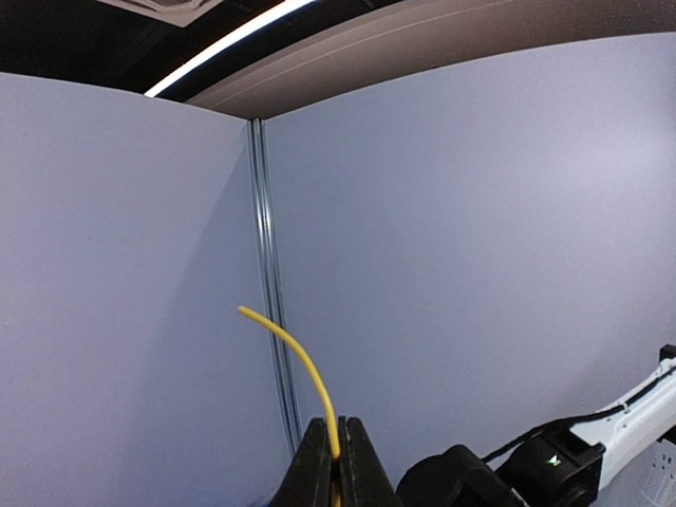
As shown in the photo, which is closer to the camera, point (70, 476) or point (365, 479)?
point (365, 479)

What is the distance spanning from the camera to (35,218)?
409mm

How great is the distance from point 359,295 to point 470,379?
28.1 centimetres

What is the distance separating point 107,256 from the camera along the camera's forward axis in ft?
1.69

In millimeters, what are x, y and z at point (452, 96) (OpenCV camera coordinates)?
(218, -281, 602)

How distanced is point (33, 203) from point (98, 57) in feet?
10.12

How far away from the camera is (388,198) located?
0.69 metres

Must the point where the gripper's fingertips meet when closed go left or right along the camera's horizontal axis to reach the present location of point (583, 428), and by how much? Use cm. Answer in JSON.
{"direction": "right", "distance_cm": 22.2}

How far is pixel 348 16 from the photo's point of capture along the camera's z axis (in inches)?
82.69

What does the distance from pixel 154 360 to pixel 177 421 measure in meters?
0.13

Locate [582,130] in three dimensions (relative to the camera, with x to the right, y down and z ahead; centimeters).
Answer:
(41.5, -19.8, 48.3)

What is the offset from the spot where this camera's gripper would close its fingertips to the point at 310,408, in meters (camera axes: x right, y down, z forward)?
(-0.062, 0.343, 0.737)

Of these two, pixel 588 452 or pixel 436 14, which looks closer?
pixel 588 452

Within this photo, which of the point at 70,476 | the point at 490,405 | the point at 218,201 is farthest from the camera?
the point at 218,201

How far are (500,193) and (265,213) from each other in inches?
20.57

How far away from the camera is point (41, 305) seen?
0.41 metres

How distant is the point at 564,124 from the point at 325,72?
7.437 ft

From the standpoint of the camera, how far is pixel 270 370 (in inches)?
32.69

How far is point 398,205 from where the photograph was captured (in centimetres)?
67.6

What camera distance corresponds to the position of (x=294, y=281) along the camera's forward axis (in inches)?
32.46

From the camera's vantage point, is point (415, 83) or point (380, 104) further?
point (380, 104)

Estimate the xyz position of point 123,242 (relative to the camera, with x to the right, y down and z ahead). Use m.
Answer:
(-0.361, -0.011, 0.543)

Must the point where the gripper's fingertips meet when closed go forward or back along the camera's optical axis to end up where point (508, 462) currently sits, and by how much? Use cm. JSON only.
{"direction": "forward", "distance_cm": 16.6}

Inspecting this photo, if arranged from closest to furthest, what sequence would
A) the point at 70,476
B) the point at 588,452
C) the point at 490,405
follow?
the point at 588,452, the point at 70,476, the point at 490,405

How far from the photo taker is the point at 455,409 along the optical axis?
2.071 feet

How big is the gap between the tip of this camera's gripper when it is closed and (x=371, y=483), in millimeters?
34

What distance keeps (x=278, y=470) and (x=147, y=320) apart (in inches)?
21.18
